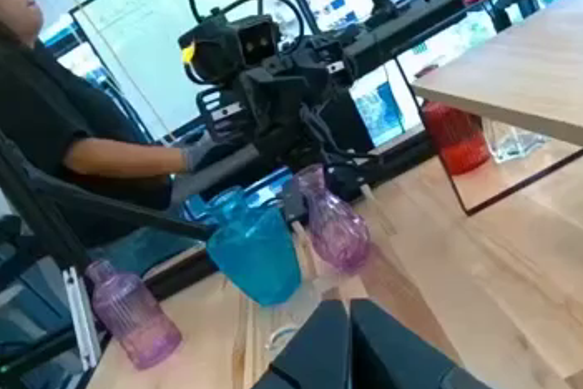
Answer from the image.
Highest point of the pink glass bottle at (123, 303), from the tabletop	10.6 cm
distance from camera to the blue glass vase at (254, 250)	56.1 cm
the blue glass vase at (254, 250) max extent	12.9 cm
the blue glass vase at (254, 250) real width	8.5 cm
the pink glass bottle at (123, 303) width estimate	5.8 cm
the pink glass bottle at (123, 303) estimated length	14.0 cm
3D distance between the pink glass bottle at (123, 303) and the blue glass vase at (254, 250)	16.6 cm
